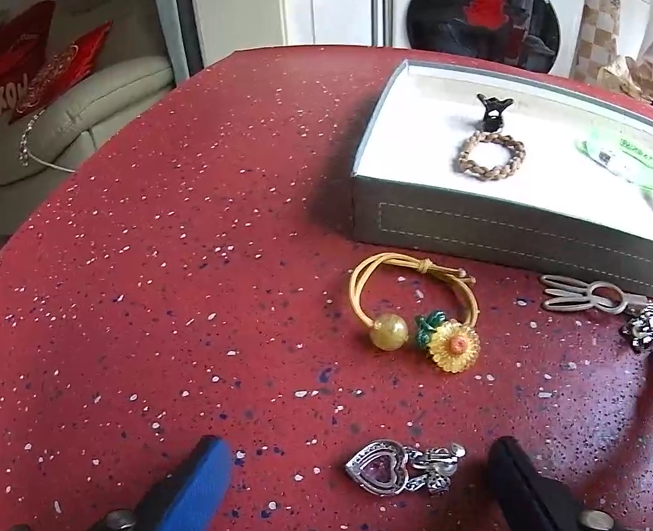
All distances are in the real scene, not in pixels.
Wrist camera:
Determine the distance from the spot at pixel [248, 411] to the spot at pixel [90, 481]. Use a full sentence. Between the spot at pixel [248, 411] and the spot at pixel [90, 481], the distance is 7.0 centimeters.
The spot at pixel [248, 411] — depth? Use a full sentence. The picture puts the spot at pixel [248, 411] at a depth of 12.8 centimeters.
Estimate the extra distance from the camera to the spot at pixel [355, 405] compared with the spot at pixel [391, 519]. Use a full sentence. Measured from the camera, the spot at pixel [355, 405] sits behind the spot at pixel [391, 519] by 2.9 centimeters.
